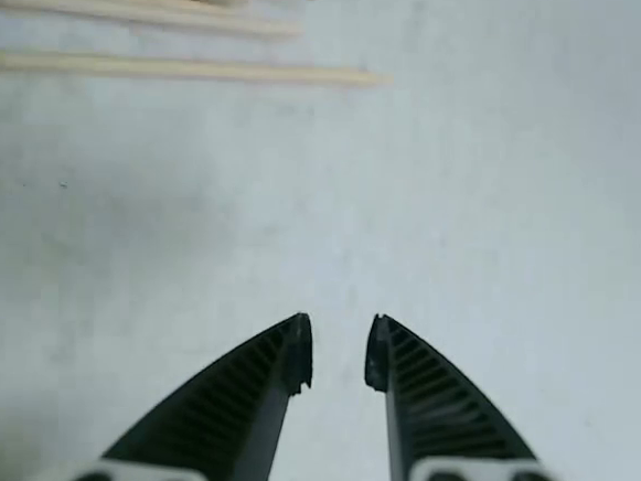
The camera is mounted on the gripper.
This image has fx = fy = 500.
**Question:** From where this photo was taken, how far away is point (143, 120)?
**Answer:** 0.189m

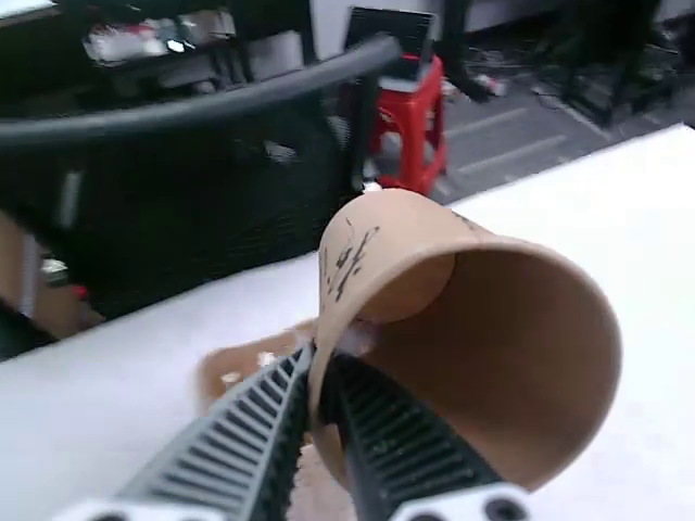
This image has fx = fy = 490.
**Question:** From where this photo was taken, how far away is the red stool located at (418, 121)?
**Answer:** 1.501m

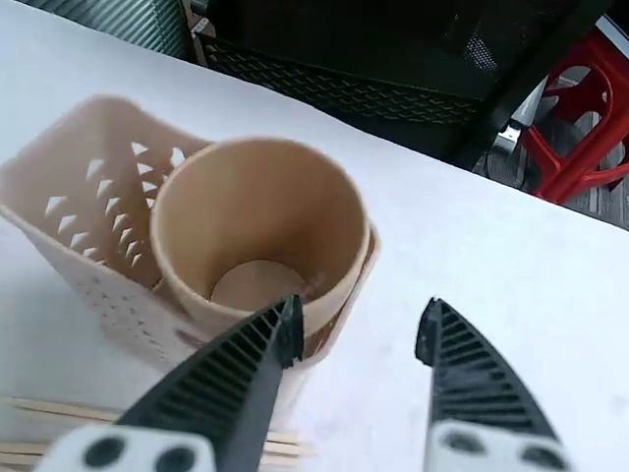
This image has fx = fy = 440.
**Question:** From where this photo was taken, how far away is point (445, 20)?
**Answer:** 0.466m

